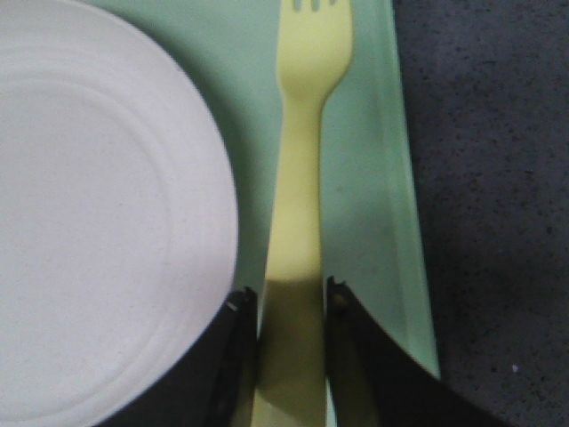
The estimated depth of the surface at column 309, row 107 from the camera is 14 cm.
Seen from the camera, the small pale yellow plastic fork near column 304, row 178 lies at a depth of 13 cm.
From the viewpoint of this photo, the round cream-white plate near column 98, row 222 is 21 cm away.
The range from the camera to the surface at column 419, row 96 is 21 cm.
The actual distance between the small pale yellow plastic fork near column 304, row 178 and the round cream-white plate near column 98, row 222 is close to 13 cm.
The z-distance from the camera to the surface at column 519, row 393 is 19 cm.
The straight-line distance between the surface at column 94, row 314 and the surface at column 519, row 393 is 19 cm.
